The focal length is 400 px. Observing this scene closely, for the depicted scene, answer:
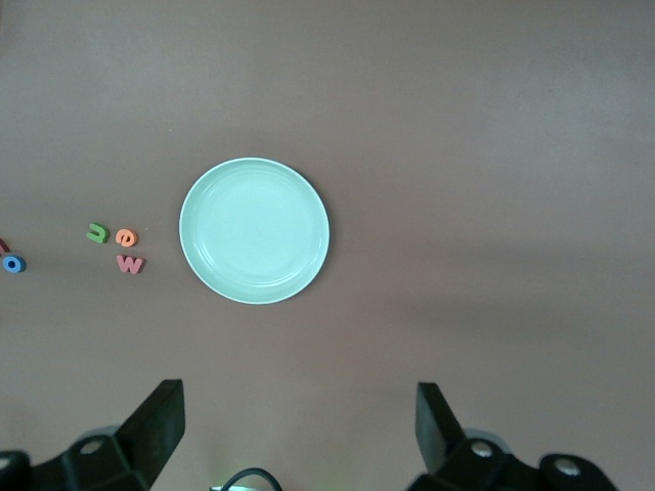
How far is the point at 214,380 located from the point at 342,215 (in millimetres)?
325

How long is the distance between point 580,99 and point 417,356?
411 millimetres

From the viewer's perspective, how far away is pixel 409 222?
543mm

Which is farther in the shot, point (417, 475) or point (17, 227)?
point (417, 475)

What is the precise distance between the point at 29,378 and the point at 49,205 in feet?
0.95

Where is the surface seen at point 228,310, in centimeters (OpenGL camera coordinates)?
(-14.9, -9.3, -58.1)

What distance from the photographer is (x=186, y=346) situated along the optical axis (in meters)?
0.60

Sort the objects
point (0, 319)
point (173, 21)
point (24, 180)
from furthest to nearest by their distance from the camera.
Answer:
point (0, 319)
point (24, 180)
point (173, 21)

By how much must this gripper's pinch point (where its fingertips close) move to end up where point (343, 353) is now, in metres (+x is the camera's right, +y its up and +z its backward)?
(0.031, -0.100, -0.431)

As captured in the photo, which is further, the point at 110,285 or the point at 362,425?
the point at 362,425

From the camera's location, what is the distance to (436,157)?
52.0 centimetres

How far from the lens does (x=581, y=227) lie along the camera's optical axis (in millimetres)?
540

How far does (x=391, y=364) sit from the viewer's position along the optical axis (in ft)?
1.96

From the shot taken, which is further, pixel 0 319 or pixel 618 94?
pixel 0 319

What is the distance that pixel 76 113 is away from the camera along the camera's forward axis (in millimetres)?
514

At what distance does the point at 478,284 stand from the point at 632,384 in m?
0.30

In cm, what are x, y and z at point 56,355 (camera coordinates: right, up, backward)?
(-42.2, -16.7, -60.6)

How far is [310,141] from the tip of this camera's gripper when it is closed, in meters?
0.41

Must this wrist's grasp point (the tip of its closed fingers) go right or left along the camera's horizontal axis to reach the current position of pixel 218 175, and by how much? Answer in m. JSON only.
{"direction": "left", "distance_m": 0.135}

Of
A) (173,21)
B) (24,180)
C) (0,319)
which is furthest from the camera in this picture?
(0,319)

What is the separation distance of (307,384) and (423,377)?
177mm

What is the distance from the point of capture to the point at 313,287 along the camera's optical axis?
0.57 metres

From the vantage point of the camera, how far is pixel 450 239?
548 millimetres

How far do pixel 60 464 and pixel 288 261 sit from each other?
45.7cm

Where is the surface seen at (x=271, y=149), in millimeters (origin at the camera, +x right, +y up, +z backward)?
(-77, 128, -522)

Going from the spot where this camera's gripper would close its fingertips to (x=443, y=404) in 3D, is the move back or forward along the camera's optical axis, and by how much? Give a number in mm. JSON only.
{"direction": "back", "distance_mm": 35}

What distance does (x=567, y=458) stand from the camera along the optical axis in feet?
0.32
